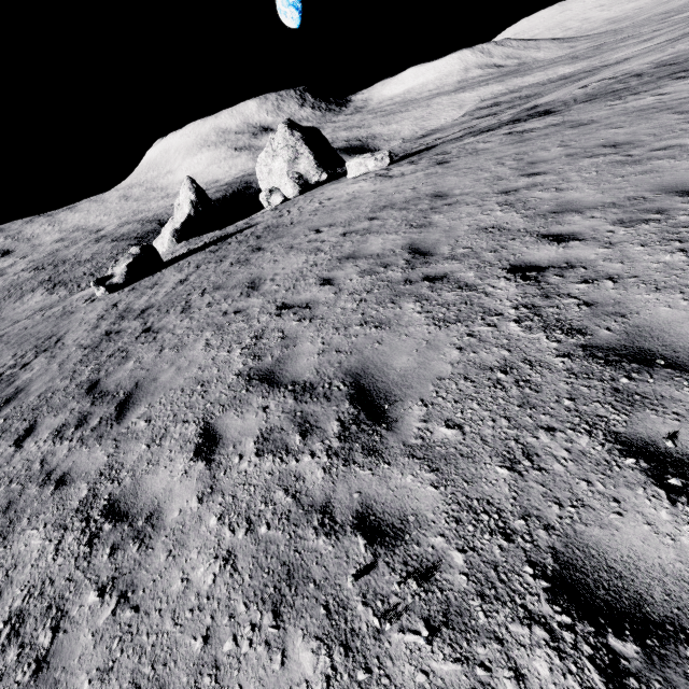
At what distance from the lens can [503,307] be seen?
4344 mm

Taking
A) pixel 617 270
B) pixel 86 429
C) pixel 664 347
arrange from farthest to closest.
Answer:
pixel 86 429
pixel 617 270
pixel 664 347

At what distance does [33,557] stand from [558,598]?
4561 mm

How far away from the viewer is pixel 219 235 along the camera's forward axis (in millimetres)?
19688

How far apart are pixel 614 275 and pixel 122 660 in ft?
19.3

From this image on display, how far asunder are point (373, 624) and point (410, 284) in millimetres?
4606

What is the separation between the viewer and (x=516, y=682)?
5.63 feet

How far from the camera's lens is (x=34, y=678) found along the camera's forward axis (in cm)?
244

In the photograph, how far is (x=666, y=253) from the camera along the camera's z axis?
4125 millimetres

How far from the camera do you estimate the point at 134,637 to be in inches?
96.9

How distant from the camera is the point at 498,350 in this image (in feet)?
12.2

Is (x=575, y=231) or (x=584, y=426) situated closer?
(x=584, y=426)

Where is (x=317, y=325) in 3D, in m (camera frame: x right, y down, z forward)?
(-0.44, -0.30, 5.56)

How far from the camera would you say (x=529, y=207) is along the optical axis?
6.75 meters

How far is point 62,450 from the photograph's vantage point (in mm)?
4914

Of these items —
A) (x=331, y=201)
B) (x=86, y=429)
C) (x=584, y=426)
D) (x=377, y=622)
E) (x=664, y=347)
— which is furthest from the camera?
(x=331, y=201)

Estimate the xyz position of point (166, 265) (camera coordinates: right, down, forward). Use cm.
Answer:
(-850, -378, 1644)

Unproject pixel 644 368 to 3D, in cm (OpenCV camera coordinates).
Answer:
(257, 21, 295)

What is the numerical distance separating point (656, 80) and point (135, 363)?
19.7 meters

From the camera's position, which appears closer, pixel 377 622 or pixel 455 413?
pixel 377 622

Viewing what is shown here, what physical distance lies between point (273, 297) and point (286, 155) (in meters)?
25.8

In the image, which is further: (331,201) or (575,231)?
(331,201)

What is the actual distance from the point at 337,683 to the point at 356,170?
23789 millimetres
